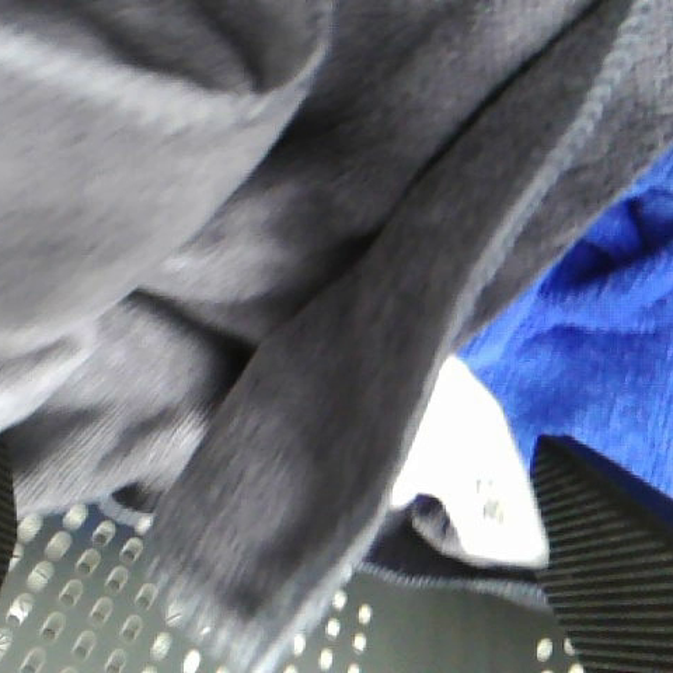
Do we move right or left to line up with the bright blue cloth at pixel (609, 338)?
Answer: right
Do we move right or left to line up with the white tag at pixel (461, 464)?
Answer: right
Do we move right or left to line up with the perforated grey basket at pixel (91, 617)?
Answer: left
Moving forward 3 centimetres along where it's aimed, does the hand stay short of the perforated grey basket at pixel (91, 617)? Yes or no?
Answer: yes
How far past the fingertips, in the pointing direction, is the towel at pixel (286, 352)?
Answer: approx. 2.8 centimetres
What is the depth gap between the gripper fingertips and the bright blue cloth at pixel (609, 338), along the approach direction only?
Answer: approx. 3.3 centimetres
